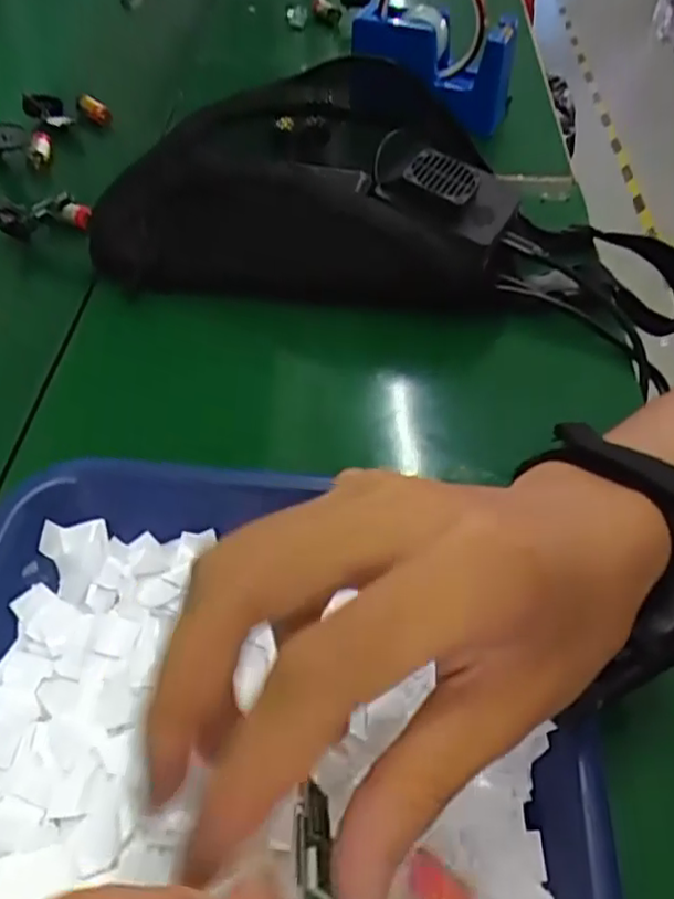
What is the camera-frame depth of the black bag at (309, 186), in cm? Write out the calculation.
Edges: (106, 189), (515, 210)
Physical size across the line of sight ≈ 27.7 cm
Size in pixels = √((515 − 106)² + (210 − 189)²) = 410 px
Focal length ≈ 700 px
Depth = focal length × physical size / size in pixels = 700 × 27.7 / 410 = 47.3 cm
